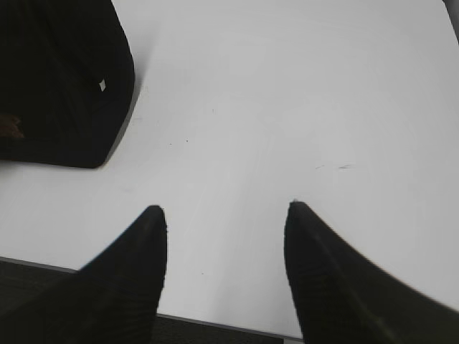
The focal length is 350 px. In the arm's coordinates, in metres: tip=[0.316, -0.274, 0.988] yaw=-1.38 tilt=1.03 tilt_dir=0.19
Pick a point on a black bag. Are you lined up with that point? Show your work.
Black bag: pixel (61, 79)
Where the gripper would land if lowered straight down: (224, 332)
Error right in the picture ≈ -0.136 m
Error up in the picture ≈ 0.179 m
Picture right, in the arm's axes = (cos(yaw), sin(yaw)) = (cos(-1.38), sin(-1.38)) = (0.190, -0.982)
Picture up, in the arm's axes = (-sin(yaw), cos(yaw)) = (0.982, 0.190)
Move = error right * picture right + error up * picture up = -0.136 * (0.190, -0.982) + 0.179 * (0.982, 0.190) = (0.150, 0.168) m
Goal = tip + move = (0.316, -0.274) + (0.150, 0.168) = (0.466, -0.106) m
Length of the move = sqrt(0.150^2 + 0.168^2) = 0.225 m
Lined up (within 0.02 m)? 0.225 >= 0.02, so no
